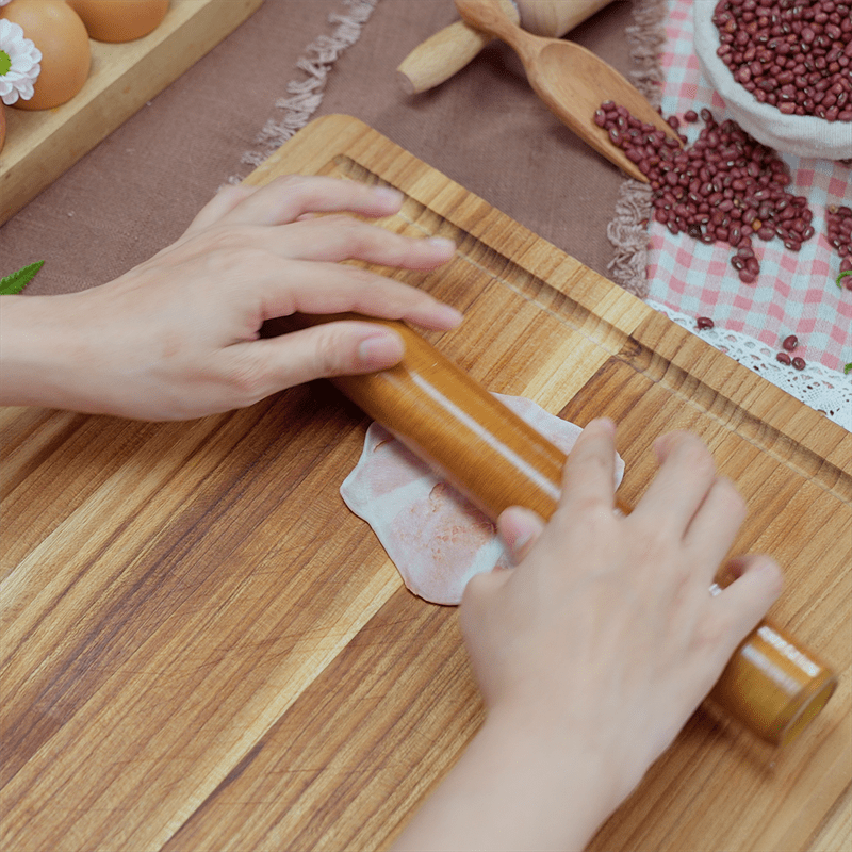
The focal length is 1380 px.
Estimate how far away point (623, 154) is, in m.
0.723
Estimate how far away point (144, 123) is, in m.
0.751
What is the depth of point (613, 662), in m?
0.485
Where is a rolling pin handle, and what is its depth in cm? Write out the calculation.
Position in the image: (440, 58)
Endpoints: (399, 85), (479, 31)
Apparent span = √((479 - 399)² + (85 - 31)²) = 97 px
True span ≈ 5.2 cm
Distance = focal length · true span / apparent span = 1380 · 5.2 / 97 = 74.0 cm
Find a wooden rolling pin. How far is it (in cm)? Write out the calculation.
Position in the image: (535, 481)
Endpoints: (305, 320), (812, 716)
Apparent span = √((812 - 305)² + (716 - 320)²) = 643 px
True span ≈ 25.2 cm
Distance = focal length · true span / apparent span = 1380 · 25.2 / 643 = 54.1 cm
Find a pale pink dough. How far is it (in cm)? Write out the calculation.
Position in the image: (436, 509)
Endpoints: (378, 539), (580, 430)
Apparent span = √((580 - 378)² + (539 - 430)²) = 230 px
True span ≈ 9.5 cm
Distance = focal length · true span / apparent span = 1380 · 9.5 / 230 = 57.0 cm
